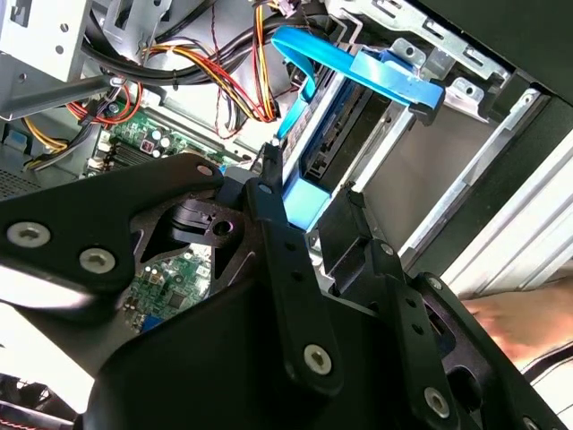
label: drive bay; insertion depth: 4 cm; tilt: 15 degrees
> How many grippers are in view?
One
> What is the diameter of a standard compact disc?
12 cm
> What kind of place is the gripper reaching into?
An open computer case
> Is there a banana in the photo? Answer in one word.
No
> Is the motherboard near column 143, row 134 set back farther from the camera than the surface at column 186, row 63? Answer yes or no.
yes
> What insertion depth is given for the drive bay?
4 cm
